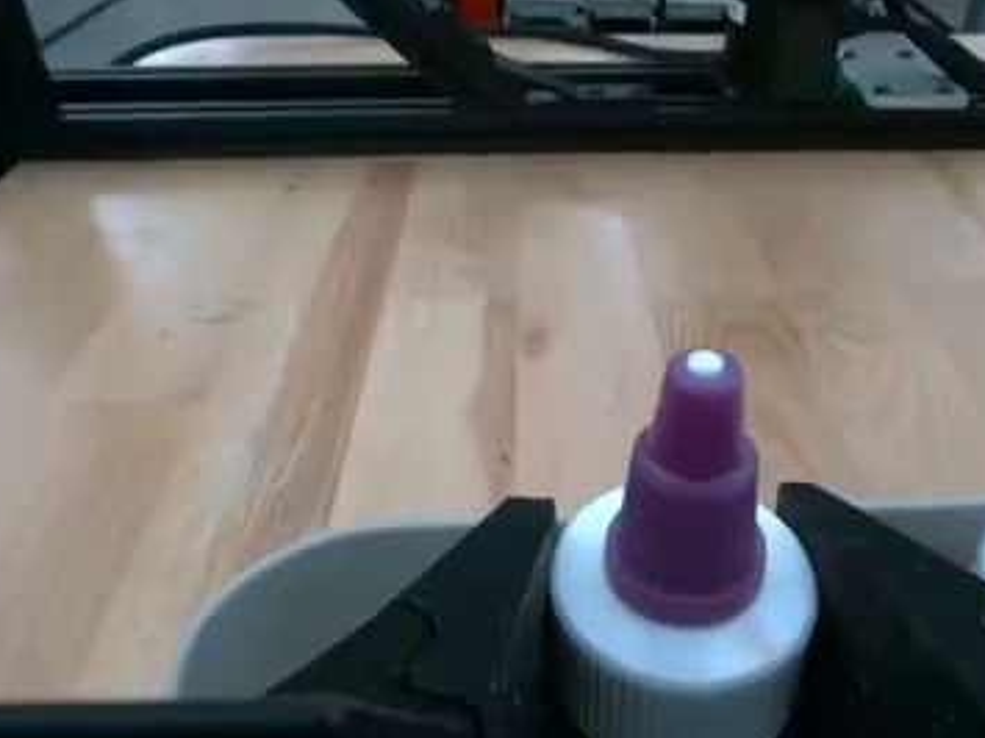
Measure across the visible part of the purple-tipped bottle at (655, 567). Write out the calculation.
Real size ≈ 2.4 cm
Opposite edges: (554, 577), (803, 553)
Size in pixels = √((803 - 554)² + (577 - 553)²) = 250 px
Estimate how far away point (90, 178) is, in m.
0.310
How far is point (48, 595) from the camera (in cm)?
18.1
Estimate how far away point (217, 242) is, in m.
0.280
